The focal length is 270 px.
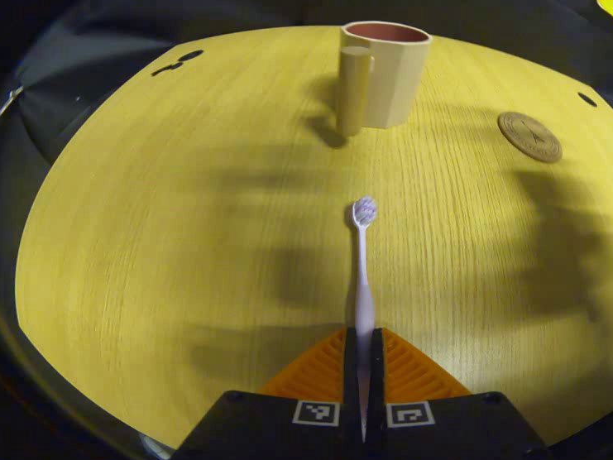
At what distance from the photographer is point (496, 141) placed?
20.5 centimetres

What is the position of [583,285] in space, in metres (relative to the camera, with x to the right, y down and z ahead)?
(0.226, 0.060, 0.125)

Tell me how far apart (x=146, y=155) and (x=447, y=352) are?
1.049ft

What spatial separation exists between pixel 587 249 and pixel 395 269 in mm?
197

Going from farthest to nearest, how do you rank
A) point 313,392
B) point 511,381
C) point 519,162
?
point 519,162 → point 511,381 → point 313,392

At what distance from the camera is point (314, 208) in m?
0.18

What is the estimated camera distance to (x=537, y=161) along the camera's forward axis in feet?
0.62

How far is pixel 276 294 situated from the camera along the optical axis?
0.525 ft

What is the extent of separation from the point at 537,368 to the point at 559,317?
0.05 metres

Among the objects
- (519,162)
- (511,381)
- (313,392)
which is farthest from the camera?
(519,162)

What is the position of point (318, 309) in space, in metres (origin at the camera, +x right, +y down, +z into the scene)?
(0.005, 0.054, 0.153)

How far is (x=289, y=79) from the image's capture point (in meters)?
0.27

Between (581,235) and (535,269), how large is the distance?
0.283ft

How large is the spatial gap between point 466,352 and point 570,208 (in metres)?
0.20

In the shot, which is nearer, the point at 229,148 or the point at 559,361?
the point at 559,361

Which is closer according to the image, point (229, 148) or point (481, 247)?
point (481, 247)

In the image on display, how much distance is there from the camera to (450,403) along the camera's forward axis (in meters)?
0.06

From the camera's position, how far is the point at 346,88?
0.15 meters

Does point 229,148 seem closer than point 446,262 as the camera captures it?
No

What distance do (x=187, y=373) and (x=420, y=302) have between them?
163mm

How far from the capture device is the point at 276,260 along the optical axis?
0.559 ft

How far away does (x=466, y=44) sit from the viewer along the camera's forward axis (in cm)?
33.9

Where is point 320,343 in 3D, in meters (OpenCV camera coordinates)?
(0.004, 0.065, 0.123)
